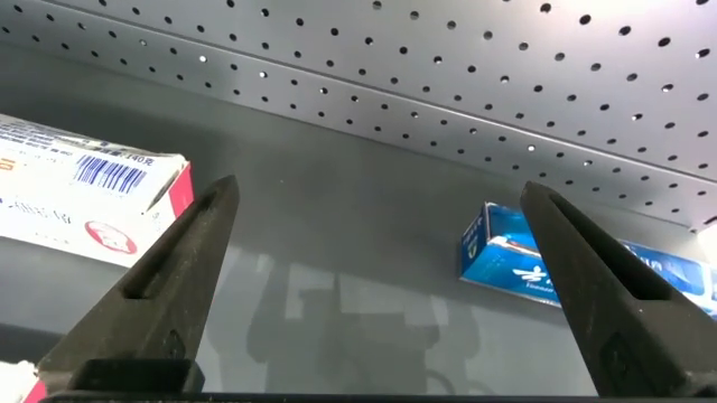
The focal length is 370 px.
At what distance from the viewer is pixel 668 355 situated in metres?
0.065

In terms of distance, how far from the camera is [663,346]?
66 millimetres

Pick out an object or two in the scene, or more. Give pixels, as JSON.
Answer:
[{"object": "blue box", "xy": [527, 258]}]
